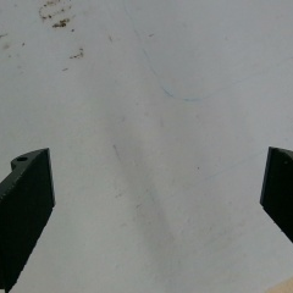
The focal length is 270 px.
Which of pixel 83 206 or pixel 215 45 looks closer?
pixel 83 206

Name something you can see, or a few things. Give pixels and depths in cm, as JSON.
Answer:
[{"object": "sheet", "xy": [176, 73], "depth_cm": 25.7}]

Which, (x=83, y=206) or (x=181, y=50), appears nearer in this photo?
(x=83, y=206)

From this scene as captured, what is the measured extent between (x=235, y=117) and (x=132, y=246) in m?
0.16

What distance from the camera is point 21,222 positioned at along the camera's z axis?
0.244ft

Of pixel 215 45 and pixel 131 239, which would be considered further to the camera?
pixel 215 45

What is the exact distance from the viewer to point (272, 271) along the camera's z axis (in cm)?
26.4

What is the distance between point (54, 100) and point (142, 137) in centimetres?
8.8

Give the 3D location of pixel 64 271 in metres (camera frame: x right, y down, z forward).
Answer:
(-0.074, 0.113, 0.234)

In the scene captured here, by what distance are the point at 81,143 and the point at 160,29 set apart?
133mm

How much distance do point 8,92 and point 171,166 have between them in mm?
164

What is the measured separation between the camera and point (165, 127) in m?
0.25

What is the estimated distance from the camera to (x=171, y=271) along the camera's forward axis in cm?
24.8

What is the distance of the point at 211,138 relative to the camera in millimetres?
260

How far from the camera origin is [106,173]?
243 millimetres

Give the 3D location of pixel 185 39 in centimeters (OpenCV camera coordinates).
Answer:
(3.7, -10.4, 26.0)

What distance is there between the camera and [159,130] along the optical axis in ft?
0.83

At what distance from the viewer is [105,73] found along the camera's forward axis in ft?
0.81
